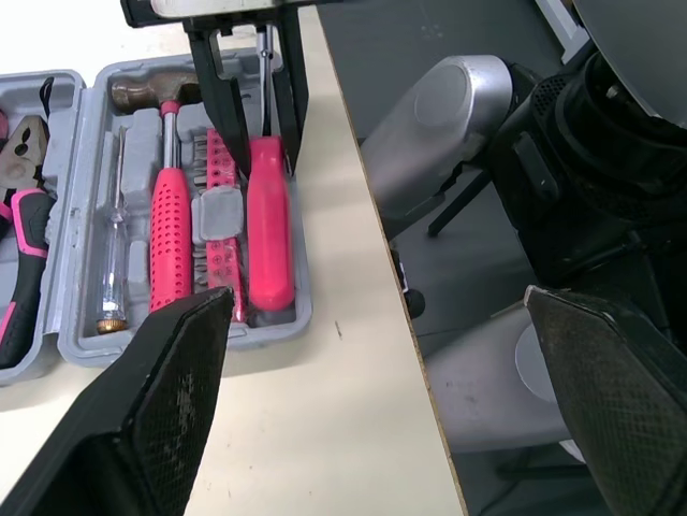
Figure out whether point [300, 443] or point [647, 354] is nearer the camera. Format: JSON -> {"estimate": "point [647, 354]"}
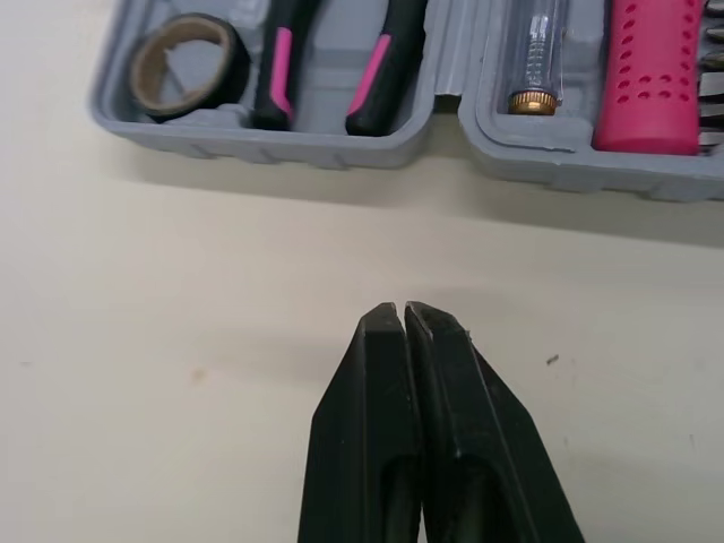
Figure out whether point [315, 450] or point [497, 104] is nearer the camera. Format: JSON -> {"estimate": "point [315, 450]"}
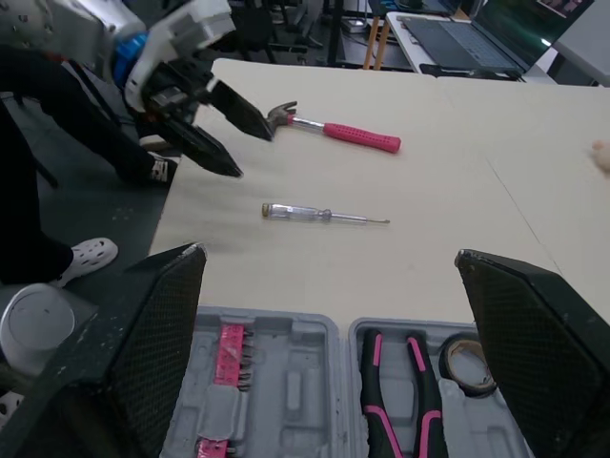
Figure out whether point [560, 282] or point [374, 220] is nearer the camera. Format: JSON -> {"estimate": "point [560, 282]"}
